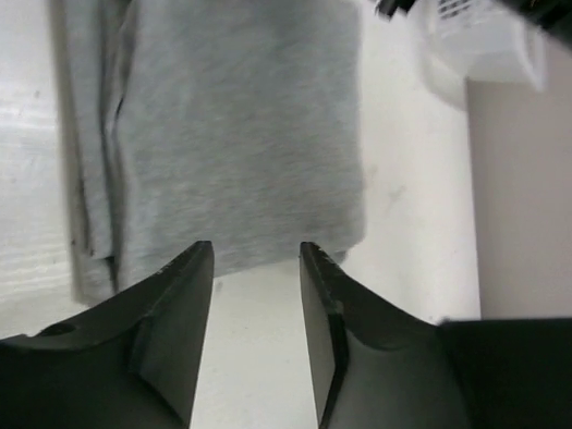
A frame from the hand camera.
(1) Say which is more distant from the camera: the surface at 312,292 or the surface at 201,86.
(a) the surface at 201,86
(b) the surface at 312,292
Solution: (a)
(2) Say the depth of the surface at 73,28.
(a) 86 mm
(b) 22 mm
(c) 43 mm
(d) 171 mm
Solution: (d)
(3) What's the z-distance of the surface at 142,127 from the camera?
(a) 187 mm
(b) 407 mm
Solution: (a)
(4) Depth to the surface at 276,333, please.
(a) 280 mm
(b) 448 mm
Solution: (a)
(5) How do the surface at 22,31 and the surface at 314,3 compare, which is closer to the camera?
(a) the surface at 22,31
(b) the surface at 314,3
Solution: (a)
